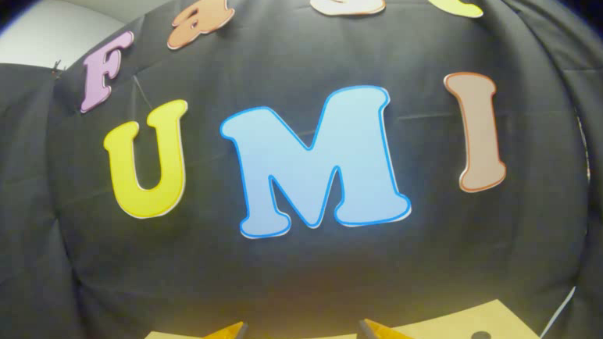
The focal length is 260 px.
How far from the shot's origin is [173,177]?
389 millimetres

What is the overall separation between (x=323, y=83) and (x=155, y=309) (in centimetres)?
59.7

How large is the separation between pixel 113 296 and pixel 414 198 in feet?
2.129

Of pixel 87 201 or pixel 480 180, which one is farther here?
pixel 87 201

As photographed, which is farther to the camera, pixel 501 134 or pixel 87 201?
pixel 87 201

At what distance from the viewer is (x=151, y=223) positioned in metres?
0.408

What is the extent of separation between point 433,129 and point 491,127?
4.32 inches

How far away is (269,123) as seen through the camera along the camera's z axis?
0.369m

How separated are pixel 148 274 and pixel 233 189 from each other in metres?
0.288

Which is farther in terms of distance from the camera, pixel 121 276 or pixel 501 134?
pixel 121 276

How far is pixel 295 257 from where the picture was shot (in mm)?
374

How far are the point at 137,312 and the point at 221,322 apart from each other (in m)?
0.208

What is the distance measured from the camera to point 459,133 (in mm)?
335

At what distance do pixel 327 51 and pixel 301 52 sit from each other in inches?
1.61

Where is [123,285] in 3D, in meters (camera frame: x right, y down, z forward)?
(-0.391, 0.259, 0.383)

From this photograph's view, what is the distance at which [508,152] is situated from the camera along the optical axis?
32.2 centimetres

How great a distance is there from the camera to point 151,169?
39.7 cm

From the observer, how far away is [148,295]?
0.395m

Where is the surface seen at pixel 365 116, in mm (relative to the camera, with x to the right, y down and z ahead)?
(92, -90, 349)

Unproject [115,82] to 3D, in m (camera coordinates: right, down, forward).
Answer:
(-0.389, -0.241, 0.396)

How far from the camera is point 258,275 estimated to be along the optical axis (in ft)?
1.267
